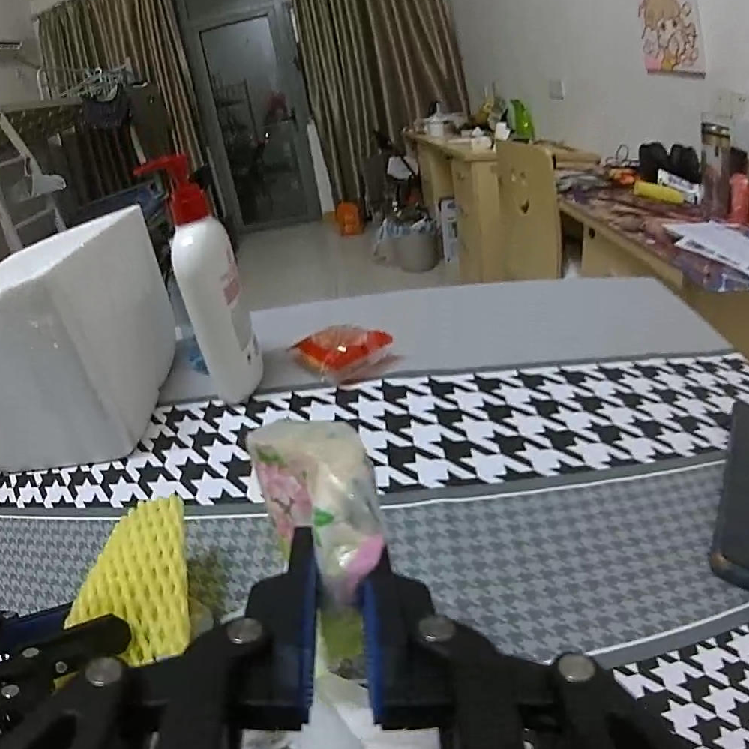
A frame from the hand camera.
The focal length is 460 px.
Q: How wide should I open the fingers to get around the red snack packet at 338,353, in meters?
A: It measures about 0.066 meters.
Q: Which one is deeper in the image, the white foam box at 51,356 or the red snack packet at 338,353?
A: The red snack packet is the farther one.
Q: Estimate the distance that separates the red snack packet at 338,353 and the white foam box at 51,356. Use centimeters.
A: Roughly 21.4 centimeters in a straight line.
